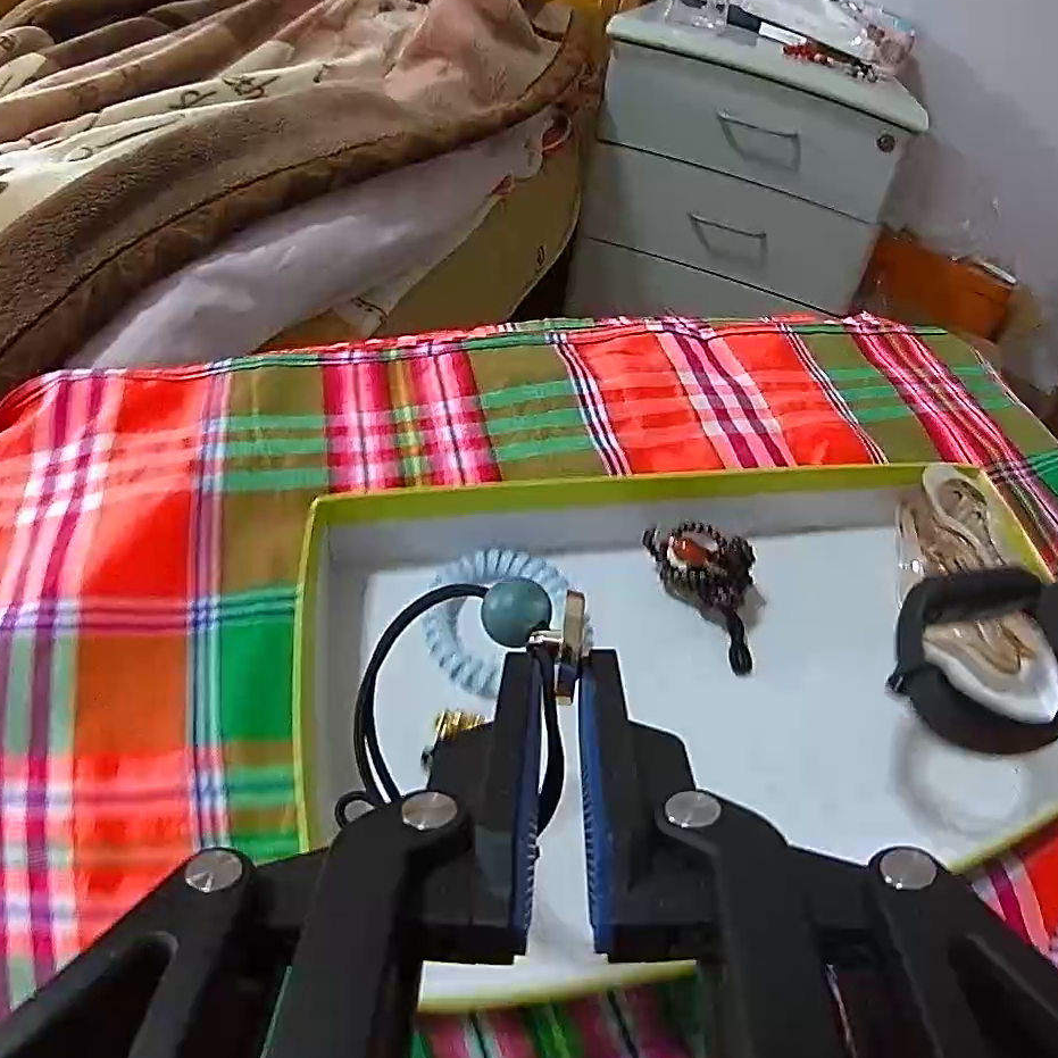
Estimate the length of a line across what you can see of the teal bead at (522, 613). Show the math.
Real span ≈ 1.4 cm
Endpoints: (481, 613), (550, 613)
Span in the image = 550 - 481 = 69 px
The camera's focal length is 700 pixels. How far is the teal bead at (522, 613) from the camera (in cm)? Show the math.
Depth = focal length · real span / span in the image = 700 · 1.4 / 69 = 14.2 cm
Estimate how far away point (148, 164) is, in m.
0.386
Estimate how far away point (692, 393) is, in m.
0.317
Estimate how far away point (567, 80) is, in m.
0.670
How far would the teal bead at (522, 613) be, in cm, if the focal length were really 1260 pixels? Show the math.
Depth = focal length · real span / span in the image = 1260 · 1.4 / 69 = 25.6 cm
